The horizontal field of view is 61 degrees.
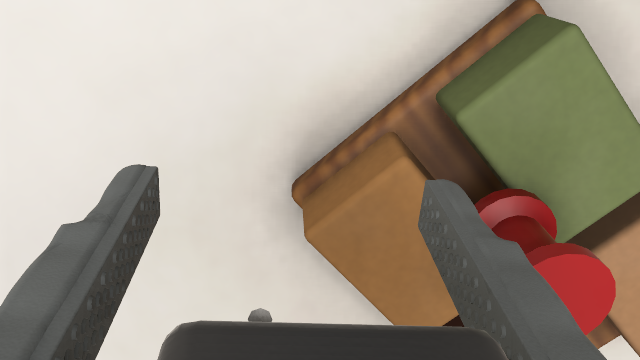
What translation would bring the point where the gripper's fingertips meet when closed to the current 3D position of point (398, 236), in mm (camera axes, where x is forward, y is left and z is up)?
(94, -46, -22)

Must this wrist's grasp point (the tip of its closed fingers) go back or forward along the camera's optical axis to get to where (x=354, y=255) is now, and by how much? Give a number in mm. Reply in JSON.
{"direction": "forward", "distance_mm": 97}

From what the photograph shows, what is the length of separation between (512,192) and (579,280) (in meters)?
0.06

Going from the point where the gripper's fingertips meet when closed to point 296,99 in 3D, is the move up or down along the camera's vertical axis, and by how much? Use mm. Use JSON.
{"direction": "up", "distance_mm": 49}

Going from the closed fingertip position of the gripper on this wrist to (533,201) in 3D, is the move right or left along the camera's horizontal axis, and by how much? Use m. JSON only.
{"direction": "right", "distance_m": 0.107}

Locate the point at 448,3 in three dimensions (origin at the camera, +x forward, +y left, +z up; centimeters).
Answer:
(27.5, -6.5, 9.0)

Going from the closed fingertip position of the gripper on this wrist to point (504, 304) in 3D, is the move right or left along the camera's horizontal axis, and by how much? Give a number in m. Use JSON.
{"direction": "right", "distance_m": 0.046}

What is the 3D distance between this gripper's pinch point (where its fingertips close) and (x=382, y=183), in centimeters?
9.0

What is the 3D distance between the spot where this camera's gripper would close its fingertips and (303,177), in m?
0.13

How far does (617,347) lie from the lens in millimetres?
378

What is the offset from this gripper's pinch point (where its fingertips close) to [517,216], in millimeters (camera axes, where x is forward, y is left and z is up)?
(78, -98, -11)

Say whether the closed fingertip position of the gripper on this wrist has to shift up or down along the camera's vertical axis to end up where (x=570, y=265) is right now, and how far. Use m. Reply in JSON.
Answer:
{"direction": "down", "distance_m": 0.027}

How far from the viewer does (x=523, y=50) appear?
241mm

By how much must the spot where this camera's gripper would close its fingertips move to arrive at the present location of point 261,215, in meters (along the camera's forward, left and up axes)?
(0.150, 0.026, -0.016)

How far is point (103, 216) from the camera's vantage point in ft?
0.42

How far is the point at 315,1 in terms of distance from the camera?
10.67 inches

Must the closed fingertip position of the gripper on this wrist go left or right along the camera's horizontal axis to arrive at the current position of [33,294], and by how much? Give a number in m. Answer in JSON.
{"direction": "left", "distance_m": 0.045}

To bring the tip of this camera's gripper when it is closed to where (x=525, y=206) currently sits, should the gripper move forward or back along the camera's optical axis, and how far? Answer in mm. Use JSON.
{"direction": "forward", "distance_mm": 80}

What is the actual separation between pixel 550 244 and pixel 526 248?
0.63 inches

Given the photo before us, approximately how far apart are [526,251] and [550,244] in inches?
0.59
